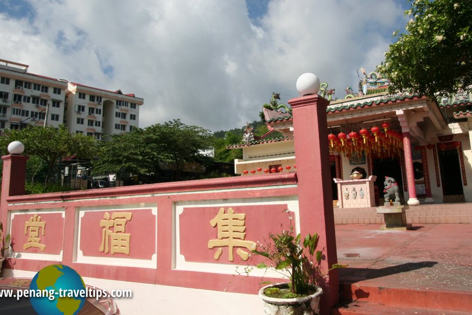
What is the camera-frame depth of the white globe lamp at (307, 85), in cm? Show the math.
Edges: (295, 84), (320, 84)
Physical size across the view ≈ 27.0 cm
Apparent size = 320 − 295 = 25 px
Focal length ≈ 360 px
Distance from the camera = focal length × physical size ÷ apparent size = 360 × 27.0 ÷ 25 = 388.8 cm
